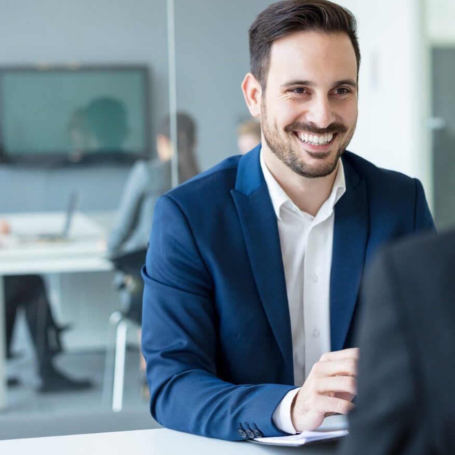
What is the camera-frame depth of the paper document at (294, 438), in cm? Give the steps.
Edges: (252, 442), (346, 430)
Real size across the view ≈ 14.8 cm
Size in pixels = √((346 − 252)² + (442 − 430)²) = 95 px
Focal length ≈ 760 px
Distance = focal length × real size / size in pixels = 760 × 14.8 / 95 = 118.4 cm
